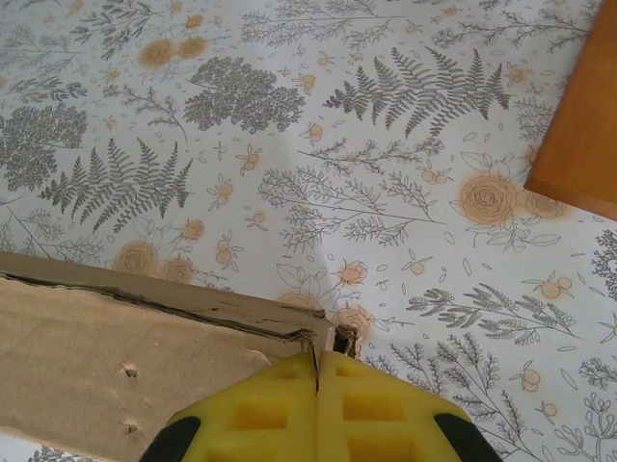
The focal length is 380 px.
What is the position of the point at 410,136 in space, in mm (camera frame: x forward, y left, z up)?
(317, -83, 80)

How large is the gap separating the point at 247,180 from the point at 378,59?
16.9 cm

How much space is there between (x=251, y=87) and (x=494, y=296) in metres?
0.283

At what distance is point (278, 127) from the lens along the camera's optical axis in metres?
0.343

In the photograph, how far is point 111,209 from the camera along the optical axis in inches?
13.44

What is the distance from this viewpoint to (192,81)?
38.1 cm

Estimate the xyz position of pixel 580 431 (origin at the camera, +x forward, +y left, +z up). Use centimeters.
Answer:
(22.5, -16.3, -12.2)

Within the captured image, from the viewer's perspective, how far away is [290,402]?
0.070 meters

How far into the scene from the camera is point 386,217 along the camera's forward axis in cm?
29.5

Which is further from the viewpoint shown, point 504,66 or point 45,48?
point 45,48

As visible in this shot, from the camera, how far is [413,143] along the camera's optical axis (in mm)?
314

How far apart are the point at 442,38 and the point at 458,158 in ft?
0.429

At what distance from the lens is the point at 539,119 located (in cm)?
30.3

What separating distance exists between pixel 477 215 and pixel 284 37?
26.1 centimetres

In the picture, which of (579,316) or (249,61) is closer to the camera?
(579,316)

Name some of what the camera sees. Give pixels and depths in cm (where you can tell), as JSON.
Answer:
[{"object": "orange wooden block", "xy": [578, 125], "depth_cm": 27.7}, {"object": "box wall", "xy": [116, 356]}]

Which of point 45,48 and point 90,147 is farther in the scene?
point 45,48

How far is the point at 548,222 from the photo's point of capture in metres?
0.273
